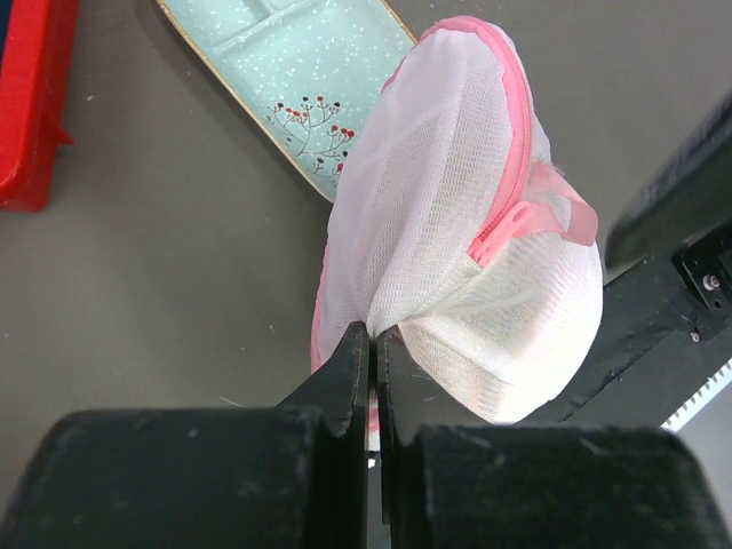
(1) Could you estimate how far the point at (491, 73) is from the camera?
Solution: approx. 13.2 centimetres
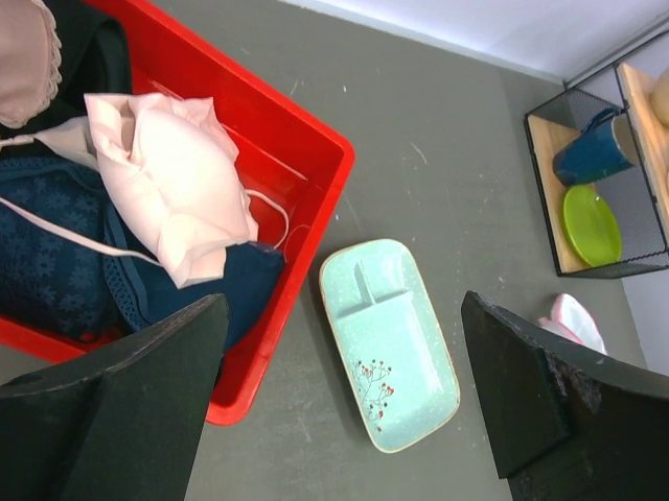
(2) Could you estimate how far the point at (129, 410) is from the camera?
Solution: approx. 8.3 centimetres
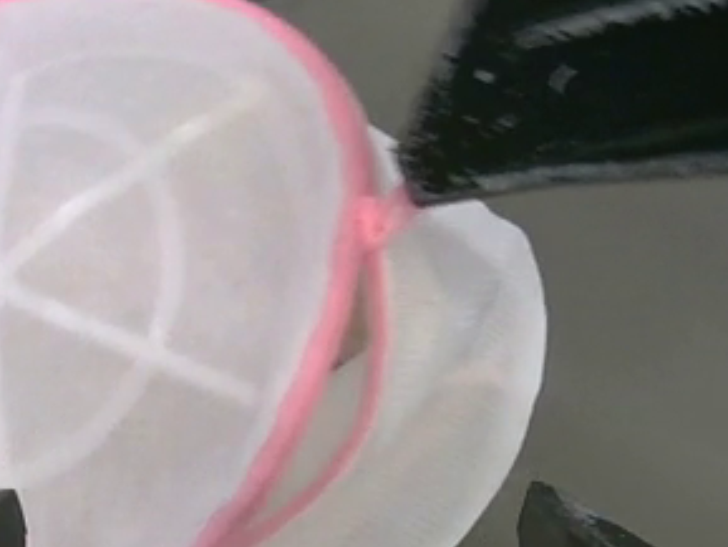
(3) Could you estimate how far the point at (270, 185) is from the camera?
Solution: approx. 20.6 centimetres
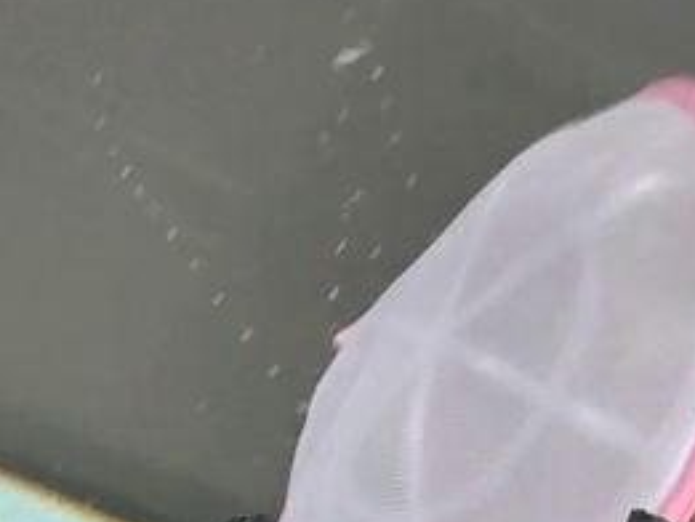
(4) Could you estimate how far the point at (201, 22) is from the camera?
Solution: approx. 37.4 centimetres
